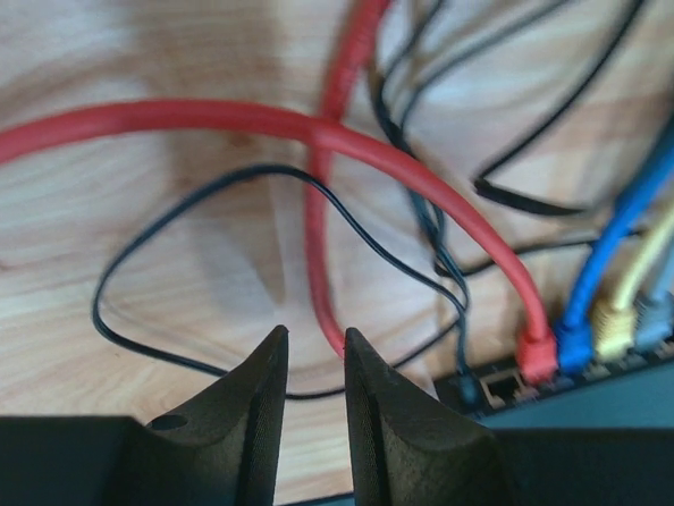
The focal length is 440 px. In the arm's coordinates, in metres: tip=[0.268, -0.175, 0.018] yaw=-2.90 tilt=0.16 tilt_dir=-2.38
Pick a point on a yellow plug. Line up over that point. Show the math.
Yellow plug: pixel (614, 326)
Where the gripper would land: (311, 314)
Offset right in the picture ≈ 0.114 m
Offset up in the picture ≈ -0.010 m
Picture right, in the arm's axes = (cos(yaw), sin(yaw)) = (cos(-2.90), sin(-2.90)) = (-0.971, -0.239)
Picture up, in the arm's axes = (-sin(yaw), cos(yaw)) = (0.239, -0.971)
Move = offset right × picture right + offset up × picture up = 0.114 × (-0.971, -0.239) + (-0.010) × (0.239, -0.971) = (-0.113, -0.018) m
New position = tip + move = (0.268, -0.175) + (-0.113, -0.018) = (0.155, -0.193) m
Length of the move = √((-0.113)² + (-0.018)²) = 0.114 m
Lined up to begin with (within 0.02 m)? 0.114 ≥ 0.02, so no
